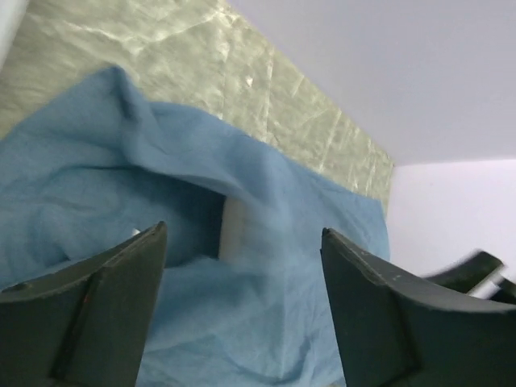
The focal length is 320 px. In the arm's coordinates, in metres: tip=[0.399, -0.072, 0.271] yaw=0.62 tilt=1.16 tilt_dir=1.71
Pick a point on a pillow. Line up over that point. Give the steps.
Pillow: pixel (232, 230)
Going straight down, the gripper lands at: (70, 221)
Gap right in the picture ≈ 0.174 m
Gap up in the picture ≈ -0.010 m
Picture right, in the arm's axes = (cos(yaw), sin(yaw)) = (cos(0.62), sin(0.62)) = (0.814, 0.581)
Picture up, in the arm's axes = (-sin(yaw), cos(yaw)) = (-0.581, 0.814)
Move = gap right · picture right + gap up · picture up = 0.174 · (0.814, 0.581) + (-0.010) · (-0.581, 0.814) = (0.147, 0.093) m
Target = tip + move = (0.399, -0.072) + (0.147, 0.093) = (0.546, 0.021) m
Distance to move = √(0.147² + 0.093²) = 0.174 m
Lined up before the move (within 0.02 m)? 0.174 ≥ 0.02, so no
